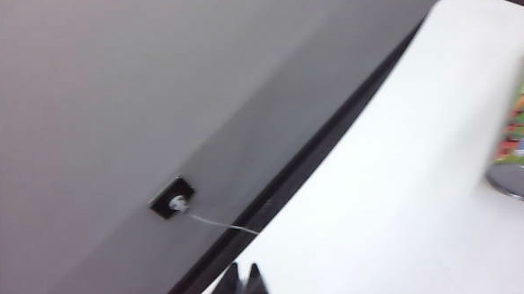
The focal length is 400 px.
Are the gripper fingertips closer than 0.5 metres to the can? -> Yes
